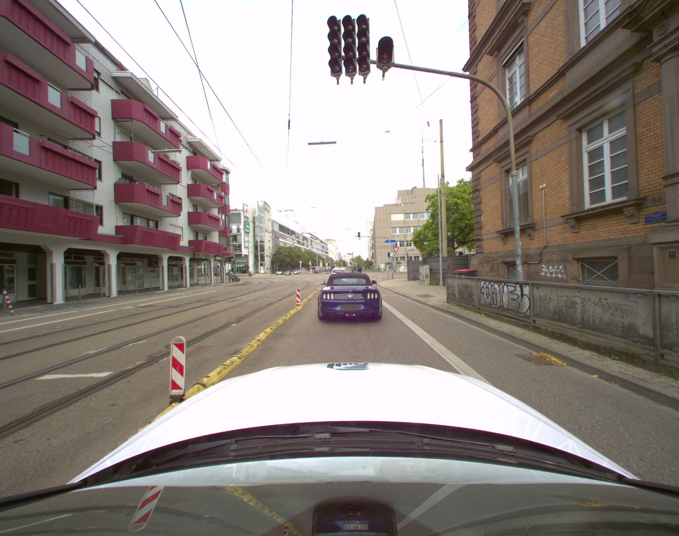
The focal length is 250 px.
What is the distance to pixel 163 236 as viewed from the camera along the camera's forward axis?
19439 millimetres

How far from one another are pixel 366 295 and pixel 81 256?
920 inches

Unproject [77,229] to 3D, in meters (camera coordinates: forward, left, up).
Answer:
(13.06, 13.72, 1.88)

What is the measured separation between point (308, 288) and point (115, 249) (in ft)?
42.8

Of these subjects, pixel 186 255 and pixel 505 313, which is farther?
pixel 186 255

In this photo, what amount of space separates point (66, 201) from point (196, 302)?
12.2 m

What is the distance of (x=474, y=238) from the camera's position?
12275 mm

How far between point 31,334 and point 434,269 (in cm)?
1813

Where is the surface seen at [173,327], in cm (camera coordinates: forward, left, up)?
(698, 469, -166)

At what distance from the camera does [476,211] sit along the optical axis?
12305 millimetres

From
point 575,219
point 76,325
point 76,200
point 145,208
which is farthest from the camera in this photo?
point 145,208

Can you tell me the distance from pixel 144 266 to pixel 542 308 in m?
30.4

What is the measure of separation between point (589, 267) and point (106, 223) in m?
23.9

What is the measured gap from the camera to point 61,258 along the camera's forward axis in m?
13.5

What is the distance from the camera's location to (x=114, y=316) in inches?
368

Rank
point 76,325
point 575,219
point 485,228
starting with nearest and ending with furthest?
point 575,219, point 76,325, point 485,228

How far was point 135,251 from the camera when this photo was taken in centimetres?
1848

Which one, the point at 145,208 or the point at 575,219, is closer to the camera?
the point at 575,219

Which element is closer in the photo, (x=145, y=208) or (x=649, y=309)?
(x=649, y=309)

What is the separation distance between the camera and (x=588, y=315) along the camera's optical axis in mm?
4149

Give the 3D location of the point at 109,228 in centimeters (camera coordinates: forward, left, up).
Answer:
(1640, 1516, 245)

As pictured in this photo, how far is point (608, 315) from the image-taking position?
386 cm

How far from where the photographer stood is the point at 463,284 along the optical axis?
8246 millimetres
